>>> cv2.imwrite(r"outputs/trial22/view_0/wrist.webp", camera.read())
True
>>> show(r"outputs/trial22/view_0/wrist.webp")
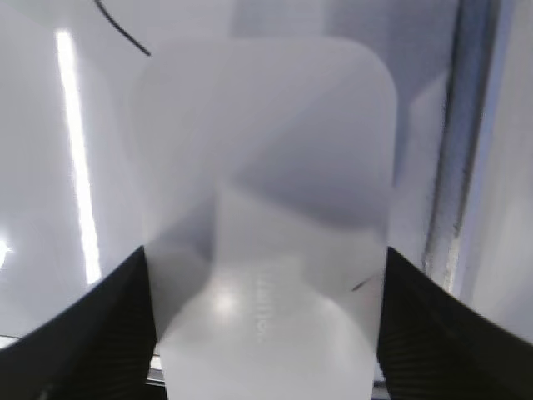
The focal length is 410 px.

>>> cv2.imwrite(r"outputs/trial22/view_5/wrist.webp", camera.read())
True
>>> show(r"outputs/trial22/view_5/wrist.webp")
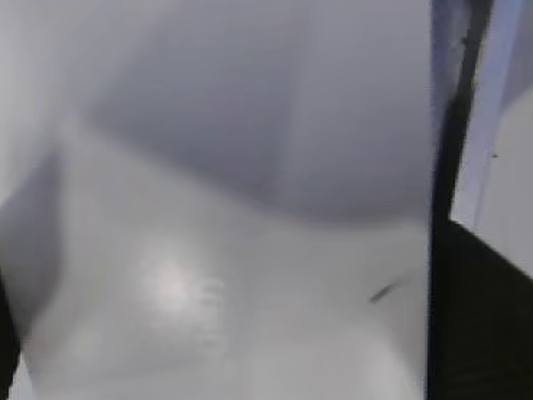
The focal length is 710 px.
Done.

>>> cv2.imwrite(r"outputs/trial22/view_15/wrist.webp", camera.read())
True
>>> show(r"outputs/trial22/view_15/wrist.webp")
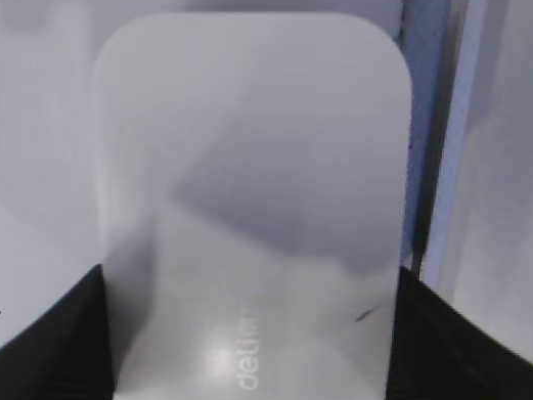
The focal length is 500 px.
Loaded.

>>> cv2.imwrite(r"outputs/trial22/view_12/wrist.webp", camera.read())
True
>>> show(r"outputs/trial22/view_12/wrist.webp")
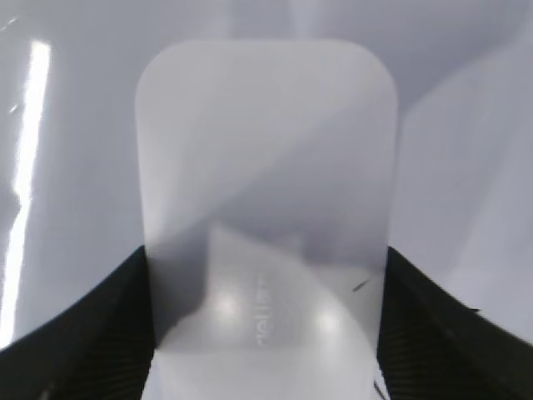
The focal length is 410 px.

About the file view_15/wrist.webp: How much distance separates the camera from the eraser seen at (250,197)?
The eraser seen at (250,197) sits about 9.5 cm away.

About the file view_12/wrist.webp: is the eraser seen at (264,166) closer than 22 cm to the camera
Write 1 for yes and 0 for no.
1

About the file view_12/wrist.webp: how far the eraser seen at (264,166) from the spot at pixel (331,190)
Around 1.7 cm, point to point.

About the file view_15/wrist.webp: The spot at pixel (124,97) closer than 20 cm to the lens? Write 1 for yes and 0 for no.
1

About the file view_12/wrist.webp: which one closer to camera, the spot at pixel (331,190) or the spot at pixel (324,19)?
The spot at pixel (331,190) sits closer.

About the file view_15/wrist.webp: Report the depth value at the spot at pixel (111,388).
10.4 cm, roughly.

